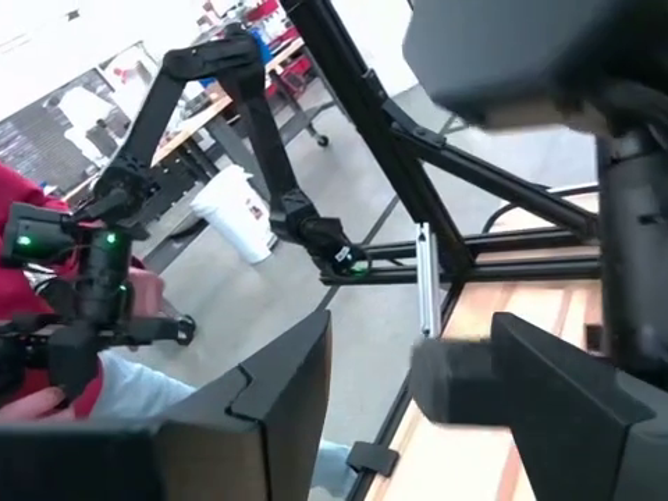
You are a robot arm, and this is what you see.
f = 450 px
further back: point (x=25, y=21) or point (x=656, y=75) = Point (x=25, y=21).
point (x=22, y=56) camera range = 3.45 meters.
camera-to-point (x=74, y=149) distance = 3.53 meters.
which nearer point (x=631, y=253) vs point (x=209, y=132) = Point (x=631, y=253).
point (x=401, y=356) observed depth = 0.60 meters.
